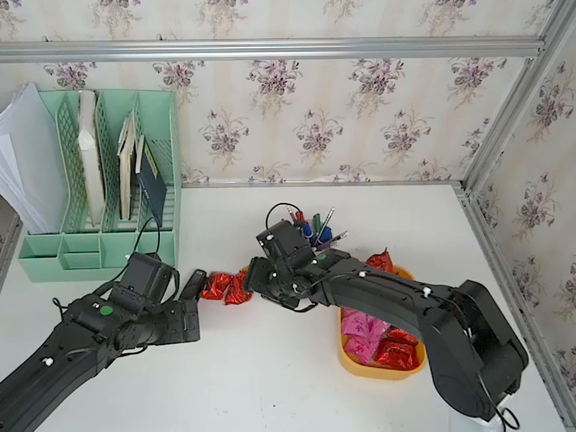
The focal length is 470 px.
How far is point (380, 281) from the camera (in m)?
0.61
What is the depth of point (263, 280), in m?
0.86
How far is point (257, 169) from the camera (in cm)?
125.0
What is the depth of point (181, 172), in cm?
123.8
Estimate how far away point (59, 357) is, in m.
0.51
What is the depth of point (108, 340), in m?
0.55
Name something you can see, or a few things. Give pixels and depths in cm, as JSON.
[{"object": "dark blue book", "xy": [150, 177], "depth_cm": 112.7}, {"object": "green desk file organizer", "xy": [118, 156], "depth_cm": 99.9}, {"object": "tan worn-edge book", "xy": [125, 151], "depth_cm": 100.4}]
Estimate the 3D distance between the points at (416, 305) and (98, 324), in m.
0.38
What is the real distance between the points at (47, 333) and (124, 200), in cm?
60.2
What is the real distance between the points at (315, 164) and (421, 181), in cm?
30.5
